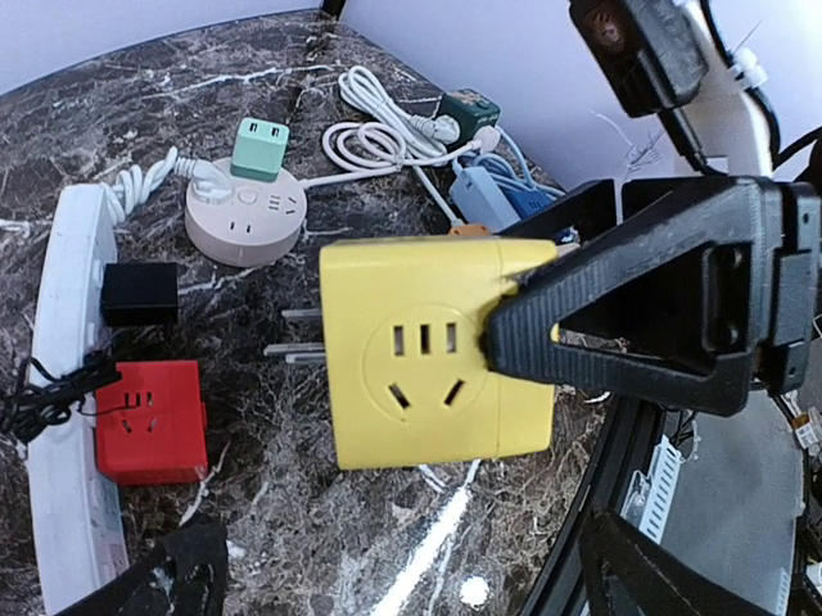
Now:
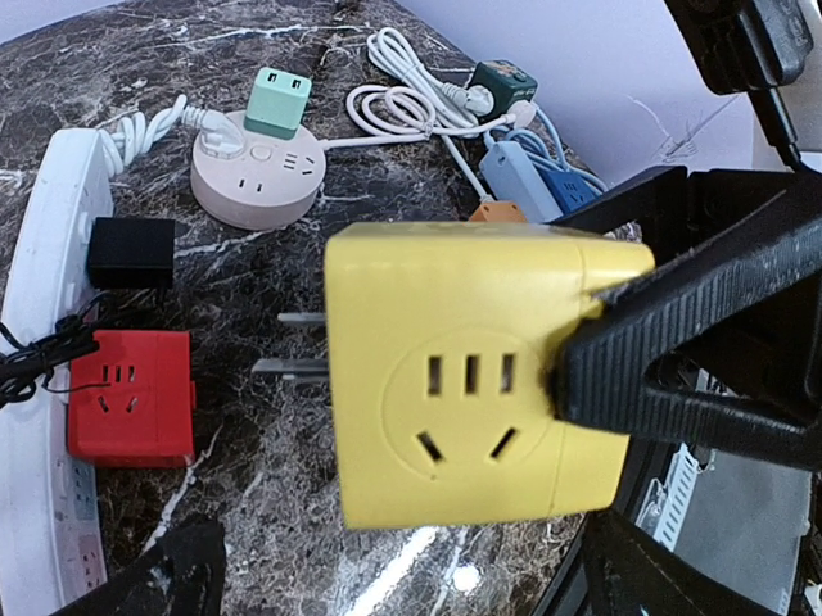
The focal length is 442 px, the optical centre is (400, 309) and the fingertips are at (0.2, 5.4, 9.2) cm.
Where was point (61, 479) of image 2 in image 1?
[93, 492]
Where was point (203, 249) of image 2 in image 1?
[201, 287]
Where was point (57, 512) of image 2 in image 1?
[92, 520]
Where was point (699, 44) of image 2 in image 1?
[615, 77]
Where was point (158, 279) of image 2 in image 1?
[165, 315]
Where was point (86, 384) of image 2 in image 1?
[111, 408]
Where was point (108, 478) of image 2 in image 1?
[130, 494]
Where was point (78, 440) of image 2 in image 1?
[107, 458]
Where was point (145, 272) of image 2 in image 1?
[153, 310]
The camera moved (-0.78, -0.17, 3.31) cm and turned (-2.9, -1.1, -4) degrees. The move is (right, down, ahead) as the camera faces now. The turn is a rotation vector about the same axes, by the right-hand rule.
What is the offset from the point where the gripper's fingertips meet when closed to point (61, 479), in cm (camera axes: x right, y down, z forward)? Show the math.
Same point in image 1: (93, 492)
Lens distortion: too large to triangulate
Depth ≈ 13.2 cm
Right of the camera ≈ -13.7 cm
Down from the camera ≈ 6.8 cm
Offset = (right, down, depth) - fingertips = (-13.7, 6.8, 13.2) - (0.2, 5.4, 9.2) = (-13.9, 1.4, 4.0) cm
If I closed now, would that point be between the fingertips? no
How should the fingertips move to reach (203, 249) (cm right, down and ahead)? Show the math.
Same point in image 1: (201, 287)
Lens distortion: small
With the camera's turn undone = (201, 287) rotated by (2.9, 1.1, 4) degrees = (213, 251)
Parallax in x = 213 - 203 = 10 px
Pixels from centre = 213 - 400 = -187 px
Depth = (focal length × move right - pixels from centre × move ahead) / parallax = (442 × (-0.78) - (-187) × 3.31) / 10 = (-344.76 - (-618.97)) / 10 = 274.21 / 10 = 27.4 cm
Right of the camera ≈ -13.2 cm
Down from the camera ≈ -4.0 cm
Offset = (right, down, depth) - fingertips = (-13.2, -4.0, 27.4) - (0.2, 5.4, 9.2) = (-13.4, -9.4, 18.2) cm
If I closed now, would that point be between the fingertips? no
